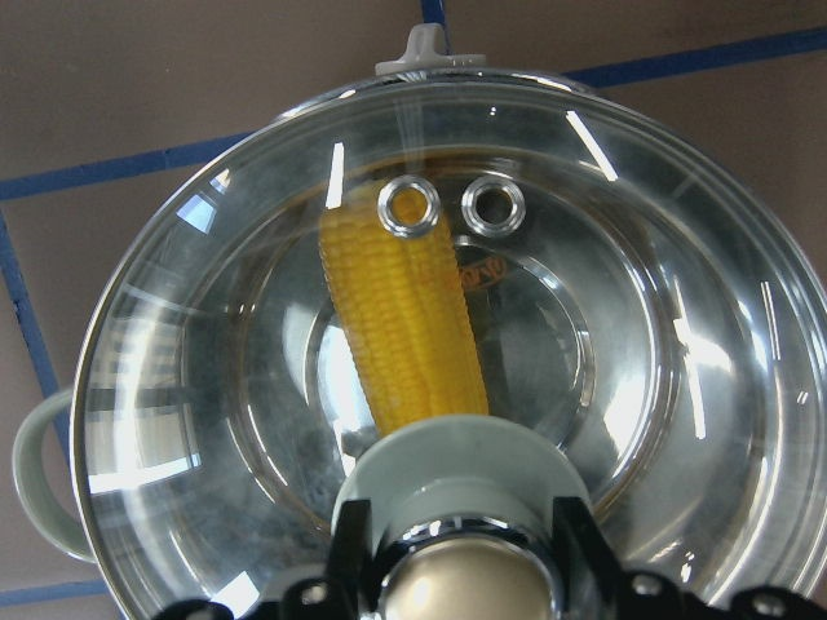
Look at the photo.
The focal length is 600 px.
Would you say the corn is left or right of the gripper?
left

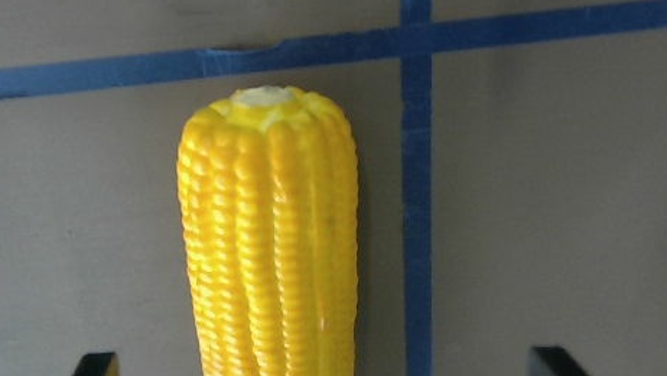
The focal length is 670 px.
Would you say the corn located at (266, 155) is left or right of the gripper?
left

